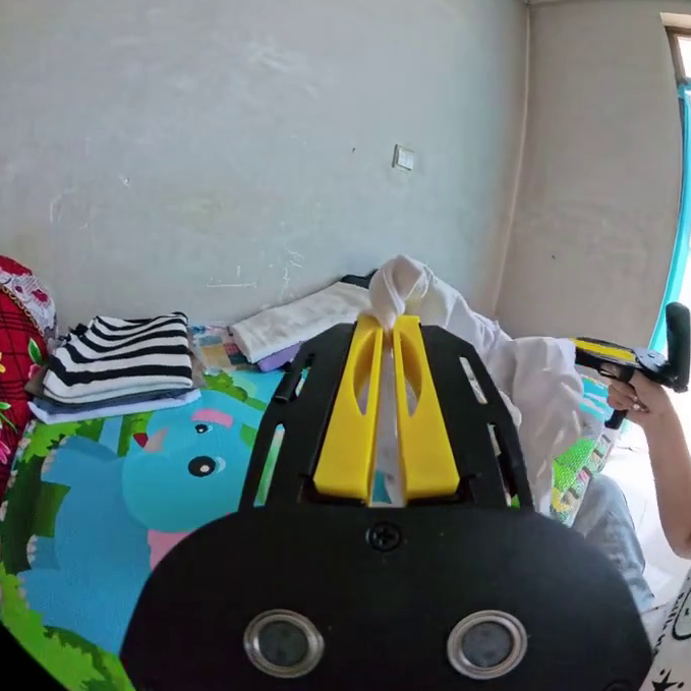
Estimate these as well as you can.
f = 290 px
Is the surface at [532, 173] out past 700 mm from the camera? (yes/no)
yes
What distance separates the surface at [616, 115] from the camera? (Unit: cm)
82
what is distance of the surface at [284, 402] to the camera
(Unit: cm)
9
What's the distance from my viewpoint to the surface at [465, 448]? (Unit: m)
0.07
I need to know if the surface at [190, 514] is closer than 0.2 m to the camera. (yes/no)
no
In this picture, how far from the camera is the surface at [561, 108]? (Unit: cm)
109
